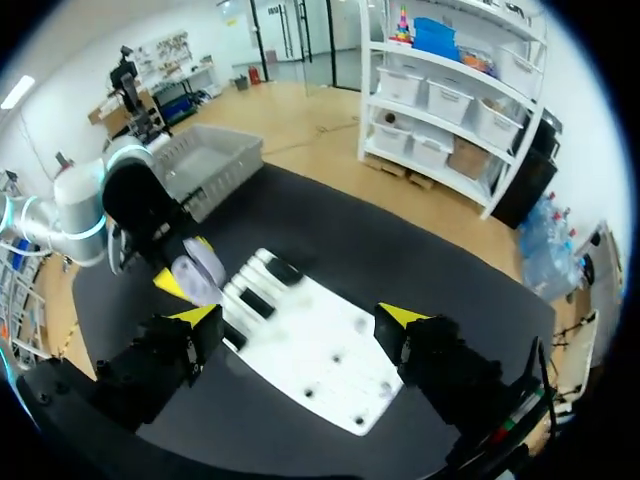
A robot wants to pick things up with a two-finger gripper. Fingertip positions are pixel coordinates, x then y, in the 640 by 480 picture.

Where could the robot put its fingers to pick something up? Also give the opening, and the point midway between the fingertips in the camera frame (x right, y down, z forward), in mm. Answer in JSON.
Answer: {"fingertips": [[274, 287], [294, 262]], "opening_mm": 49, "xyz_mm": [-33, 63, 313]}

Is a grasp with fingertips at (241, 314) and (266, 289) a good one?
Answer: Yes

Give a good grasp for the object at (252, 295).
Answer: [[250, 316], [268, 295]]

